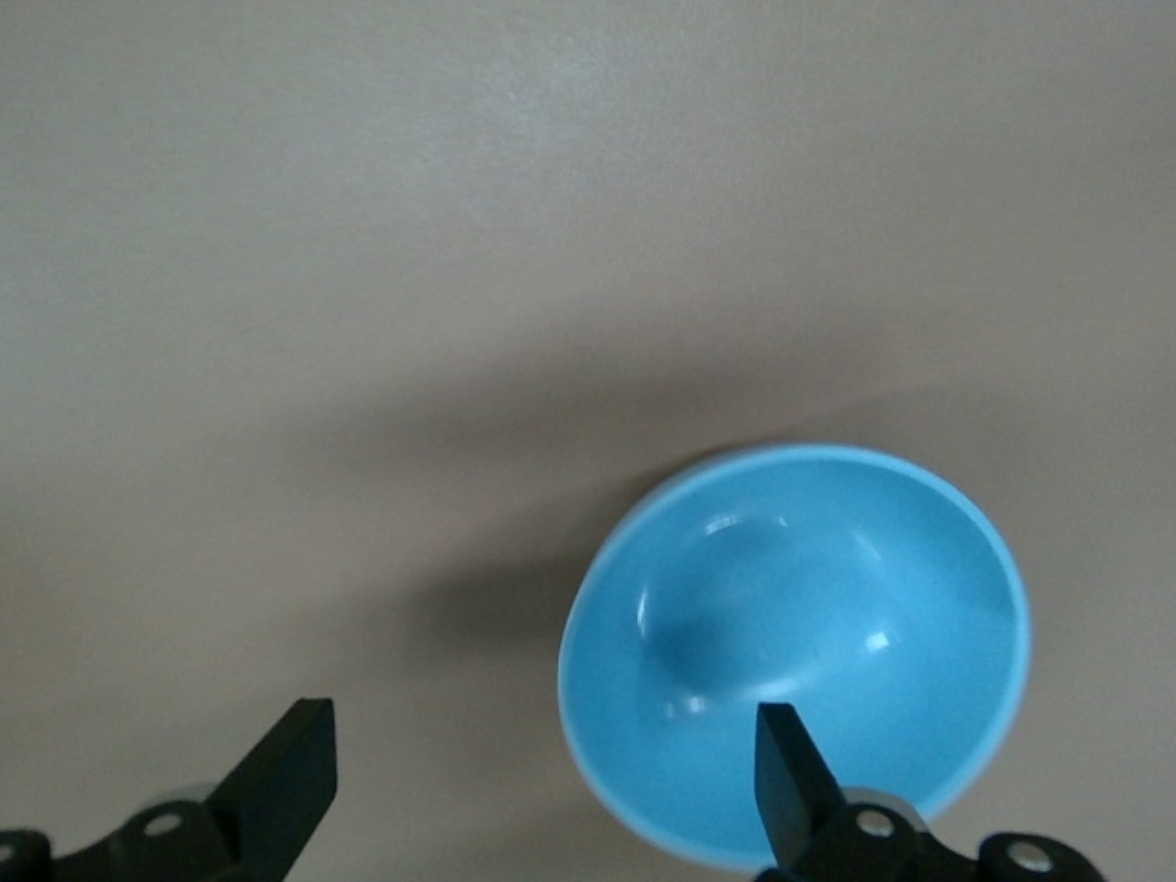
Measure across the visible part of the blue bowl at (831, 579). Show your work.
Physical span ≈ 13.4 cm
Edge pixels: (561, 713), (1020, 581)
Apparent span = sqrt((1020 - 561)^2 + (713 - 581)^2) = 478 px
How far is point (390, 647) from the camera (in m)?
0.250
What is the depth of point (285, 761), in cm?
12.6
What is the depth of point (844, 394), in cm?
23.6
